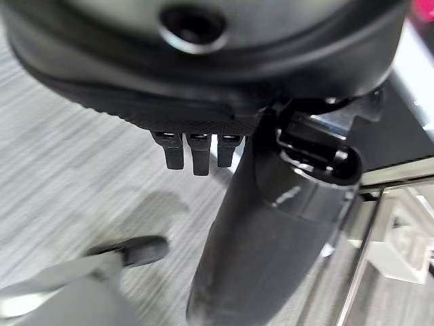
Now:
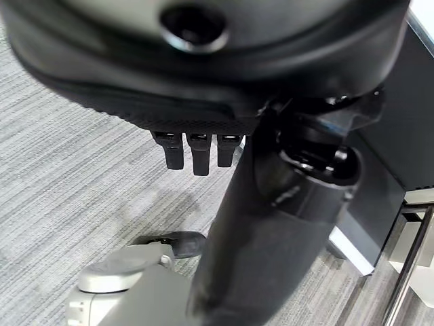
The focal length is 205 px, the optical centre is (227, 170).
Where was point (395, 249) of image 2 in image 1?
[353, 228]
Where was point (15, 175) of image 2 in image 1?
out of view
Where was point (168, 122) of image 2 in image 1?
on the gripper
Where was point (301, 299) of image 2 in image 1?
hidden
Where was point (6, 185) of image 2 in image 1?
out of view
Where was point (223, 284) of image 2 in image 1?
on the gripper
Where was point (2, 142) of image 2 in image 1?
out of view
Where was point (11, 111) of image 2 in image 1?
out of view
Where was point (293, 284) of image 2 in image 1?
on the gripper
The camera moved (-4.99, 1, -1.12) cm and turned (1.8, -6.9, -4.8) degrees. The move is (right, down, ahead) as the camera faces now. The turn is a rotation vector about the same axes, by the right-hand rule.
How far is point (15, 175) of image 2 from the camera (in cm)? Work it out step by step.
Same point in image 1: out of view, so can't triangulate
Estimated depth ≈ 49.8 cm
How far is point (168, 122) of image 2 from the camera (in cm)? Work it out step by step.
Same point in image 1: it moves with the camera, so can't triangulate
Estimated depth ≈ 7.9 cm
